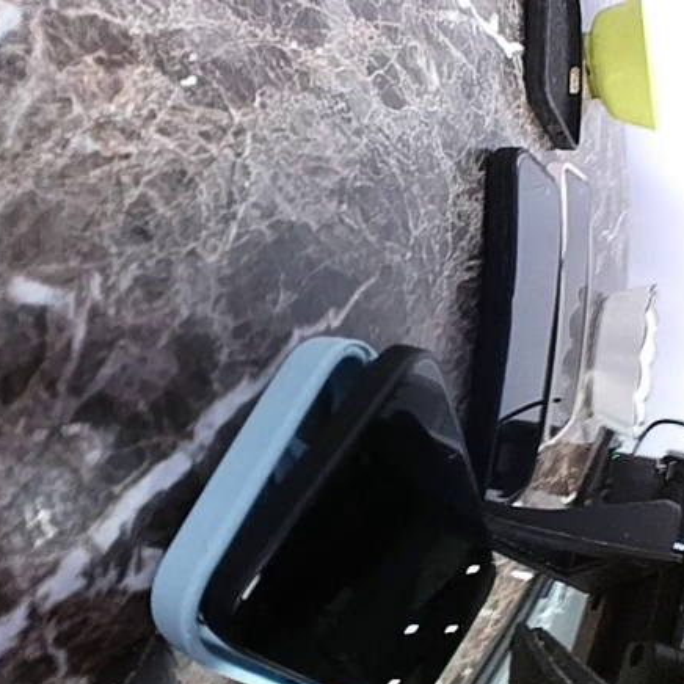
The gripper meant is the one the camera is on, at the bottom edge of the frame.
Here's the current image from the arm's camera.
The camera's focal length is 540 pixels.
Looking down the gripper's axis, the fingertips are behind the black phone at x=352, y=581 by 27 mm.
